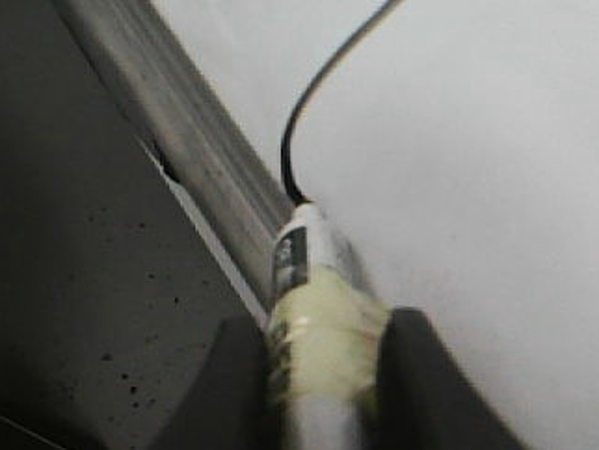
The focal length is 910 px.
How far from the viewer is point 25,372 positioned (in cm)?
112.3

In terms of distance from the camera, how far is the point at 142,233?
117.2cm

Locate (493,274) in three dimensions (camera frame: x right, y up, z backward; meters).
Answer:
(0.039, -0.010, -0.184)

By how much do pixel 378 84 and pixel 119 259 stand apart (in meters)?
1.001

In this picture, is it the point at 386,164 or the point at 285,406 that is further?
the point at 386,164

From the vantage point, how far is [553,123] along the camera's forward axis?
0.573 feet

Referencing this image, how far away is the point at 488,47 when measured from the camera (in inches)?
7.09

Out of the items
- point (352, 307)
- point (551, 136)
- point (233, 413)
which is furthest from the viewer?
point (551, 136)

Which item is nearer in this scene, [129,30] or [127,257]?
[129,30]

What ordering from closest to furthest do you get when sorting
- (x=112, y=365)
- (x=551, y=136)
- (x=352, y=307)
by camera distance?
(x=352, y=307), (x=551, y=136), (x=112, y=365)

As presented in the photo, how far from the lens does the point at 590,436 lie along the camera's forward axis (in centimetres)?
17.6

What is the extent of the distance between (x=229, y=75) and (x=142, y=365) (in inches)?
37.16

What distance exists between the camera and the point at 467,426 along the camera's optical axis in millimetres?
88

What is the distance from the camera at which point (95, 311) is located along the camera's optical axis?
1.144 m

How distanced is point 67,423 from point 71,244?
0.218m

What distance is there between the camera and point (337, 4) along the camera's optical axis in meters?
0.198

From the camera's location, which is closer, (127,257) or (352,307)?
(352,307)

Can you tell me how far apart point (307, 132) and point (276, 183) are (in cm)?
1.3

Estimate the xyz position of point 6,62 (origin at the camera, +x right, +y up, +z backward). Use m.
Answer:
(-0.399, 0.222, -1.244)

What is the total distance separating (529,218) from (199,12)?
3.69 inches

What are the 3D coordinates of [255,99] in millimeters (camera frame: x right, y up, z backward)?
(-10, 29, -210)

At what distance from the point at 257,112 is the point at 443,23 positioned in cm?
4.9

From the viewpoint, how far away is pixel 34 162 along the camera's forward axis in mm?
1205
